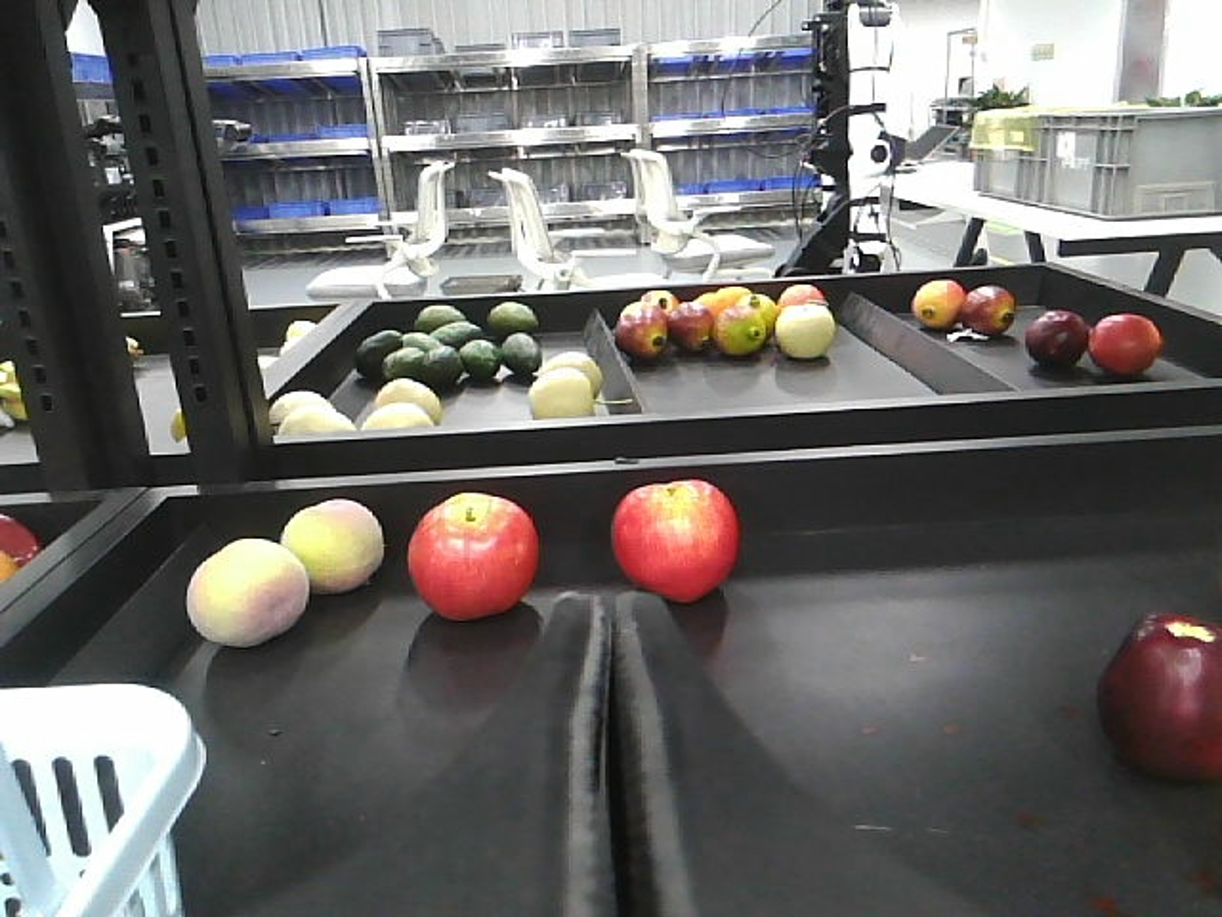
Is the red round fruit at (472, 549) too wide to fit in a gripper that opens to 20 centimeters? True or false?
False
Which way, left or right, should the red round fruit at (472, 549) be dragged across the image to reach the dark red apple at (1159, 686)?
Right
